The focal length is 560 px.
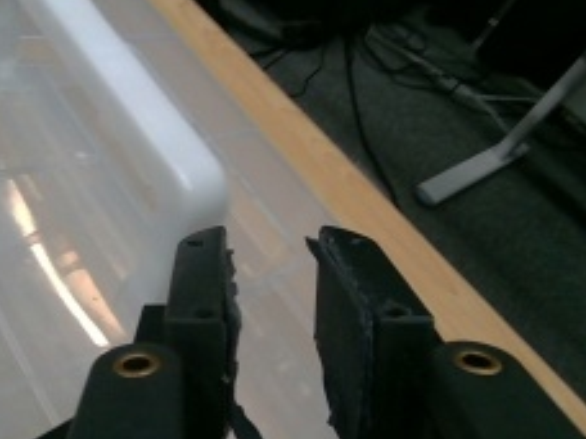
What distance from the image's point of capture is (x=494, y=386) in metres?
0.07

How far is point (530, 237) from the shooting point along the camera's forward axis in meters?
1.60

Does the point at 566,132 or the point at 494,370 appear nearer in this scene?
the point at 494,370

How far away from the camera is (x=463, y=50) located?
2074 mm

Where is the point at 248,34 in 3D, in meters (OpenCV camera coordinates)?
(-0.140, -0.558, 1.692)

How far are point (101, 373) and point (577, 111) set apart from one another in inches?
67.56

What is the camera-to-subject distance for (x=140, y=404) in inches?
2.42

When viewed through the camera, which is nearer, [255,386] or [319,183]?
[255,386]

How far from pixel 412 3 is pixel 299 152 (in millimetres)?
1759

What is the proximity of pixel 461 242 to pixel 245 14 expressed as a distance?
0.94m

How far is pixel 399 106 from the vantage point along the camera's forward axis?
1.75 m

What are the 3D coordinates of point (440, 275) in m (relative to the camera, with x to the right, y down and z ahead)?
(0.120, 0.047, 0.478)

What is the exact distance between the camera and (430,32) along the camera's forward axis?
2071mm

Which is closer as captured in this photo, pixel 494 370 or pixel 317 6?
pixel 494 370

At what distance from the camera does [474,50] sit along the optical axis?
2.09 m

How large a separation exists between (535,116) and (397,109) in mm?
375

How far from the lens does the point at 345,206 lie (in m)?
0.48

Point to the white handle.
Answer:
(109,80)
